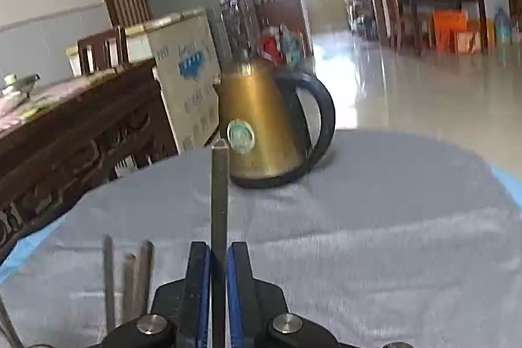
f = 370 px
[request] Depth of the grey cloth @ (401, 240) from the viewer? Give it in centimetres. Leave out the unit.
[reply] 42
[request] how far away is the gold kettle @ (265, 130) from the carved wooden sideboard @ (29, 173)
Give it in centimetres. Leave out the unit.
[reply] 46
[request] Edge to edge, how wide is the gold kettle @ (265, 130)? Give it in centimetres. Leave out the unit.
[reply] 20
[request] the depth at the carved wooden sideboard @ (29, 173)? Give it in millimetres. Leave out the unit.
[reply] 667
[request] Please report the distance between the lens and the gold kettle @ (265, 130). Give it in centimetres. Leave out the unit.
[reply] 59
